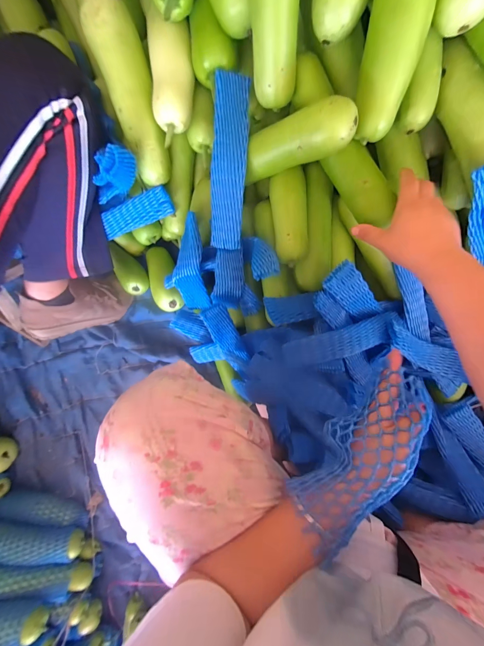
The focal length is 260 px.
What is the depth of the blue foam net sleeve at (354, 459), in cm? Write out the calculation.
Edges: (423, 385), (305, 518)
True size: about 18.8 cm
Apparent size = sqrt((423 - 305)^2 + (518 - 385)^2) = 178 px
Distance from the camera = focal length * true size / apparent size = 260 * 18.8 / 178 = 27.5 cm
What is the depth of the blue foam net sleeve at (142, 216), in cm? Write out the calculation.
Edges: (103, 227), (170, 197)
True size: about 13.6 cm
Apparent size = sqrt((170 - 103)^2 + (227 - 197)^2) = 73 px
Distance from the camera = focal length * true size / apparent size = 260 * 13.6 / 73 = 48.4 cm
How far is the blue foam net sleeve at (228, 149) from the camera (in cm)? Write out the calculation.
Edges: (233, 72), (226, 250)
True size: about 27.3 cm
Apparent size = sqrt((233 - 226)^2 + (250 - 72)^2) = 178 px
Distance from the camera = focal length * true size / apparent size = 260 * 27.3 / 178 = 39.9 cm
